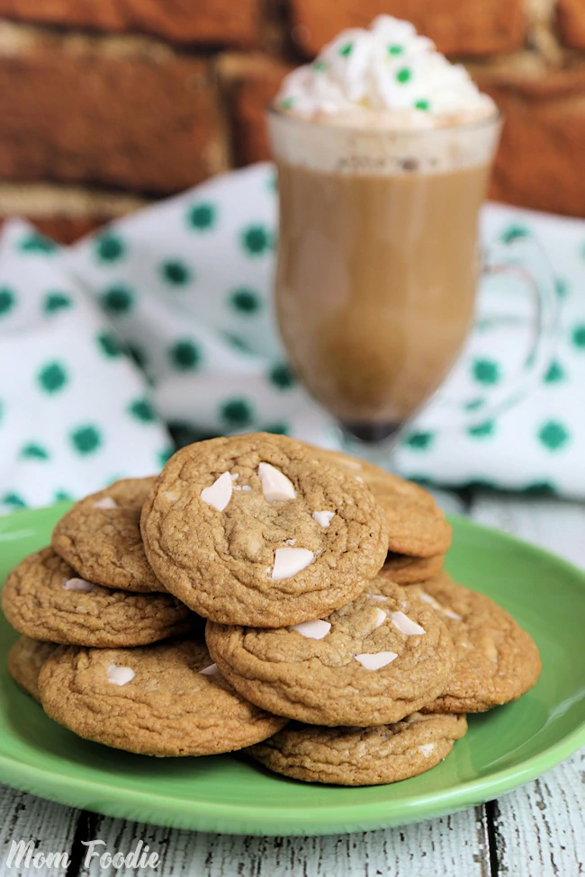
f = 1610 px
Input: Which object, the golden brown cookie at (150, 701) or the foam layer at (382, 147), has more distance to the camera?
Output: the foam layer
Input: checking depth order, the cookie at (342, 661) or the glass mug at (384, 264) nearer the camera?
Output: the cookie
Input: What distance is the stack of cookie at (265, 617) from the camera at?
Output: approx. 44.7 cm
